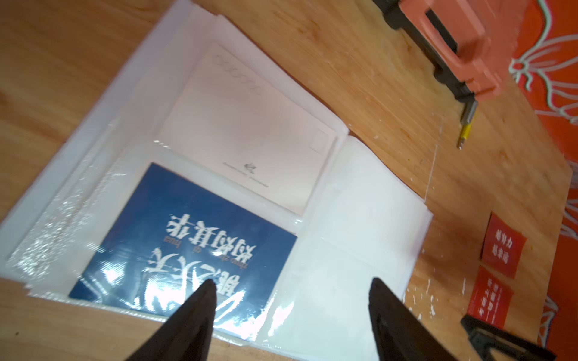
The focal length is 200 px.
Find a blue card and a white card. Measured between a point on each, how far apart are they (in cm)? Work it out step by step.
Blue card: at (181, 237), depth ≈ 17.6 cm
White card: at (233, 124), depth ≈ 19.1 cm
Difference in the image plane ≈ 10.4 cm
Depth difference = 19.1 - 17.6 = 1.5 cm
Straight-line distance = sqrt(difference in the image plane^2 + depth difference^2) = sqrt(10.4^2 + 1.5^2) = 10.5 cm
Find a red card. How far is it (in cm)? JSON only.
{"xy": [490, 298], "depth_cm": 41.2}
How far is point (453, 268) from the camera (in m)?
0.358
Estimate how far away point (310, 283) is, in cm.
23.2
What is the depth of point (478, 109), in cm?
37.8
